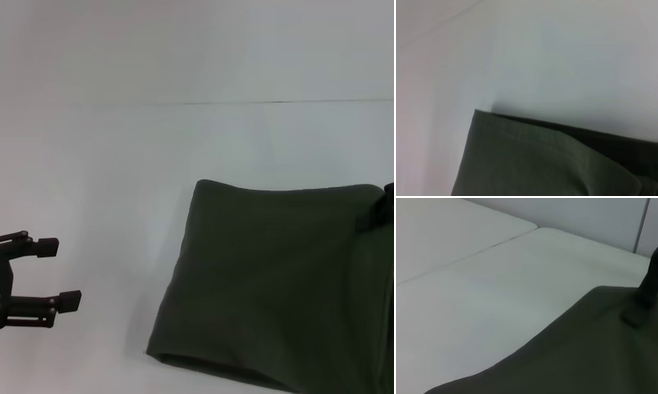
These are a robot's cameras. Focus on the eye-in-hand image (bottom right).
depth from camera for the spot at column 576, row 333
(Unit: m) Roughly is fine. 0.58 m.
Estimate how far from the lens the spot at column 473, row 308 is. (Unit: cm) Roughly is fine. 61 cm.
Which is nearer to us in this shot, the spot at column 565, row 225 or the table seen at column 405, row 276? The table seen at column 405, row 276.
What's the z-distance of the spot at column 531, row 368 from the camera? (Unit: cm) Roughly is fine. 51 cm.
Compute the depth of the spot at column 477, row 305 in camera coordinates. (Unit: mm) 618 mm.
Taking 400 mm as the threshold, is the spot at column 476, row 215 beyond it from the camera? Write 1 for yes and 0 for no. 1
